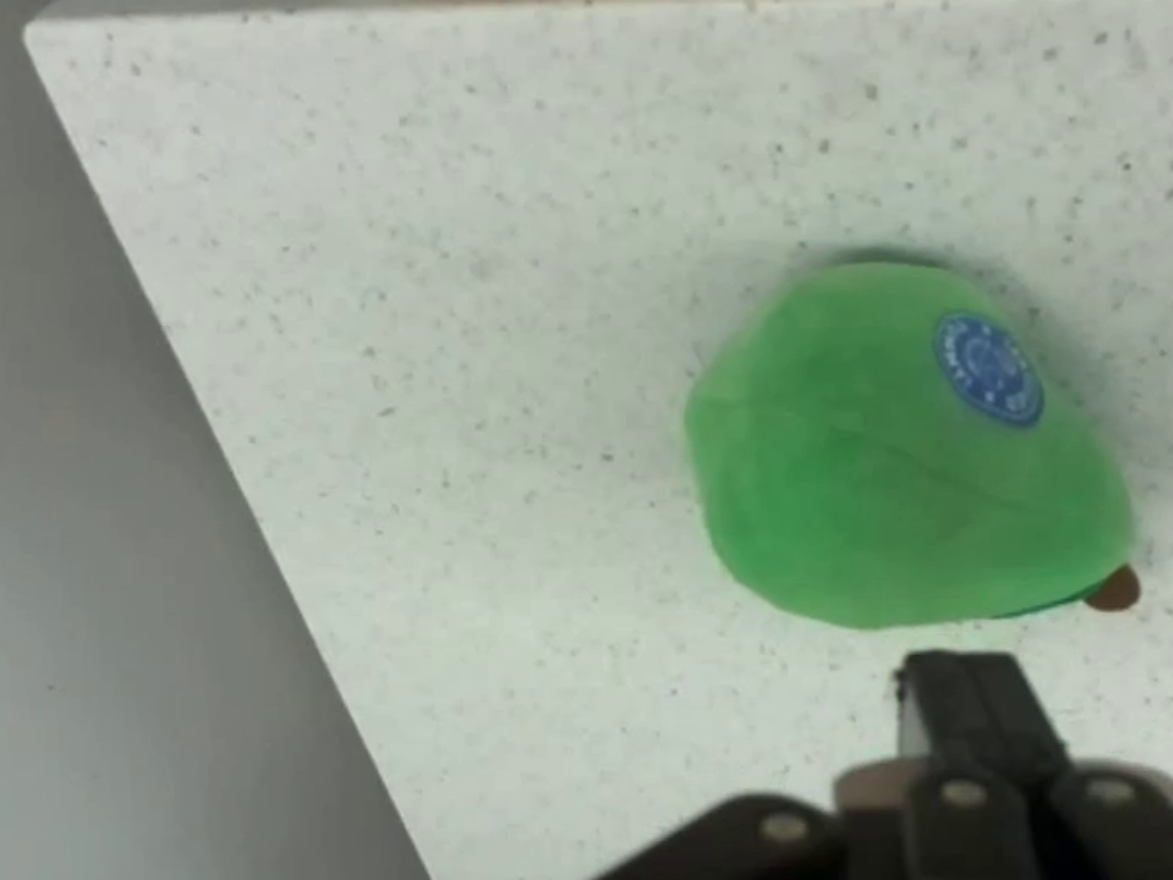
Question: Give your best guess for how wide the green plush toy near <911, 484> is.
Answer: 7.0 cm.

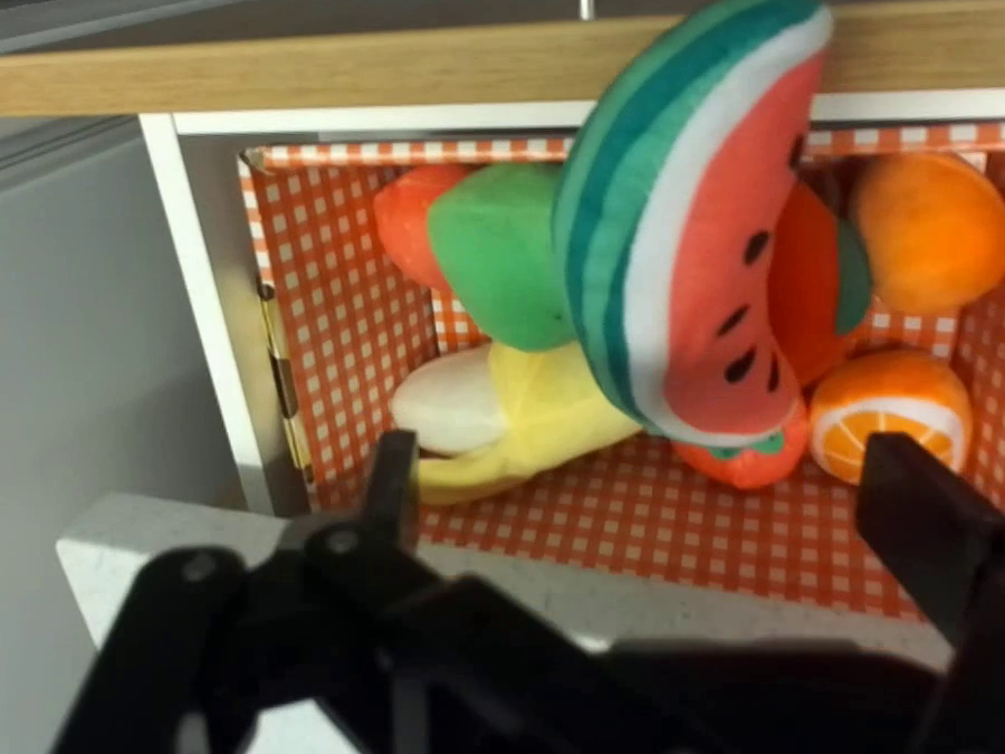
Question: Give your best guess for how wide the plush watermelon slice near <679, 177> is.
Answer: 4.6 cm.

